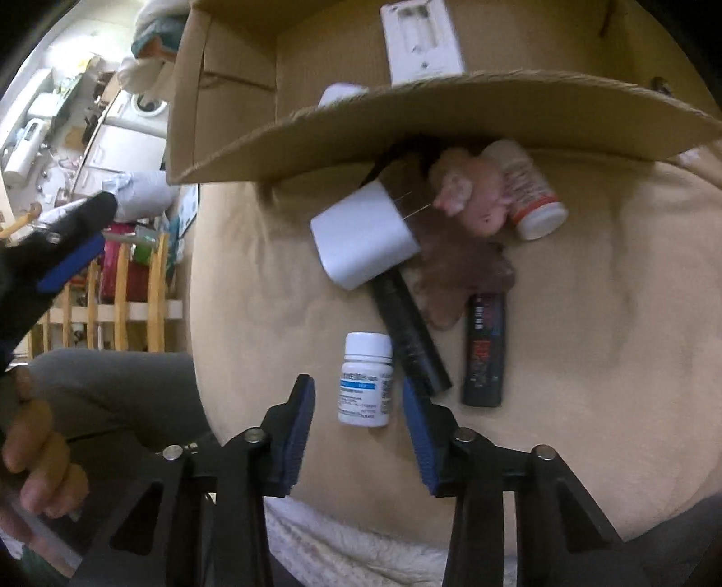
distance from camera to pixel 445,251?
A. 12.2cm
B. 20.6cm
A
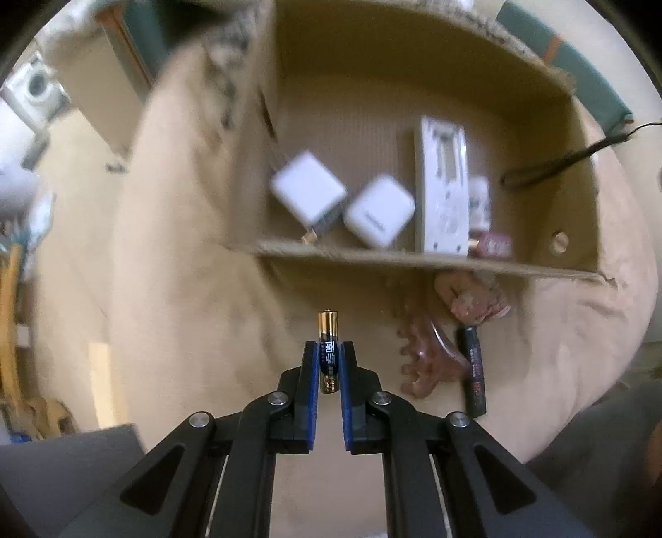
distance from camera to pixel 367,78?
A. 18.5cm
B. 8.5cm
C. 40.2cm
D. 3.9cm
A
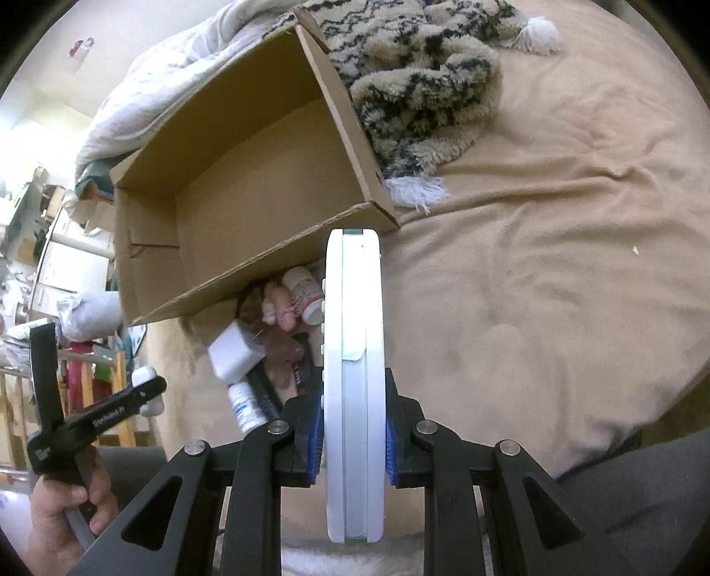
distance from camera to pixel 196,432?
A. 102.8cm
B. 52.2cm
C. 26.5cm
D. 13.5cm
C
